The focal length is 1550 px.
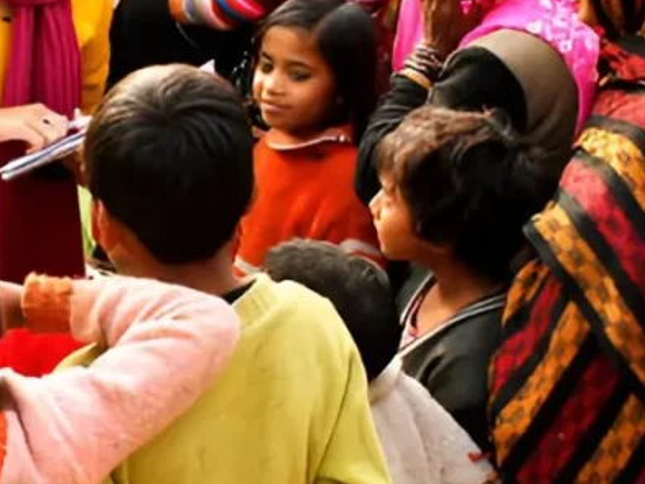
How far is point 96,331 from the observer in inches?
74.1

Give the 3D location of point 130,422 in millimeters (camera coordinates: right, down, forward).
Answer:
(-219, 207, 1766)

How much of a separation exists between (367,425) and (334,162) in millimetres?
961

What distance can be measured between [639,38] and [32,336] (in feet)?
3.41

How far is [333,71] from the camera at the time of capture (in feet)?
9.54

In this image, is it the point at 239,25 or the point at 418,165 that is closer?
the point at 418,165

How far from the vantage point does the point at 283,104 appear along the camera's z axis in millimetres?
2917

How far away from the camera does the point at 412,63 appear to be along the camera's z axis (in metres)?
2.77

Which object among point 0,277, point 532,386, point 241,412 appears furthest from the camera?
point 0,277

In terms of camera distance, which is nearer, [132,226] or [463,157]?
[132,226]

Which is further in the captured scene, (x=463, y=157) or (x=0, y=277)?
(x=0, y=277)

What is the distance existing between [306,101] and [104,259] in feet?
1.58

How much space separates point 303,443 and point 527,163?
72 cm

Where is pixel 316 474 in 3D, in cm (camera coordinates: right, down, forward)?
(-1, 30, 201)

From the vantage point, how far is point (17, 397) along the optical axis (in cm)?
175

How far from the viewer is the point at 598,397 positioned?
7.85ft

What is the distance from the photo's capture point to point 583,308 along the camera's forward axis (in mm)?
2343

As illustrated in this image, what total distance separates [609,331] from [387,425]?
379 mm

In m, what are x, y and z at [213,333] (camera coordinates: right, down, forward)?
(-0.13, 0.11, 1.81)

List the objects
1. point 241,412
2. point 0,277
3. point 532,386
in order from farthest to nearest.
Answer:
point 0,277 > point 532,386 > point 241,412

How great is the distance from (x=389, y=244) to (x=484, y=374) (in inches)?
10.0

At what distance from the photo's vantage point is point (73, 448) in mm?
1728

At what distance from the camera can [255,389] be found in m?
1.93
